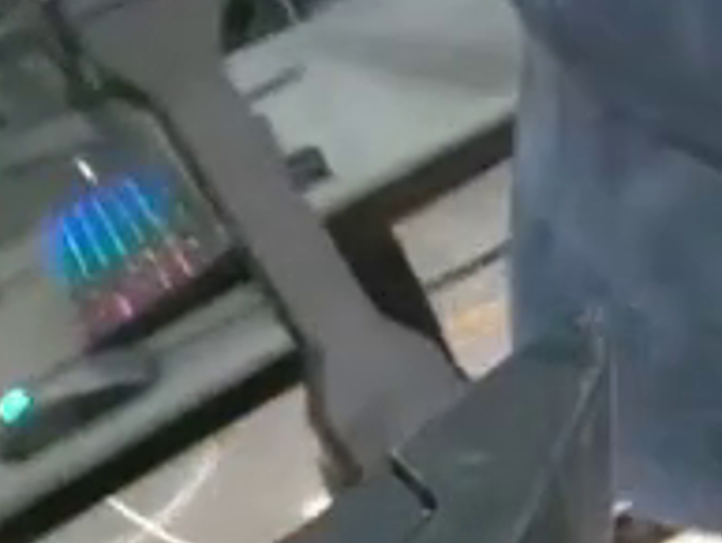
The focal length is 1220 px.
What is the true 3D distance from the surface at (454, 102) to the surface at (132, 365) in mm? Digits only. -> 331
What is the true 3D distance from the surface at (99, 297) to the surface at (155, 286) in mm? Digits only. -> 65
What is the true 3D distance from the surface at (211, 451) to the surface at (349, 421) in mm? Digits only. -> 398
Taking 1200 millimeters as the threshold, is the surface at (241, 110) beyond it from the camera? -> No.
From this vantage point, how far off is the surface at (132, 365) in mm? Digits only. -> 1025
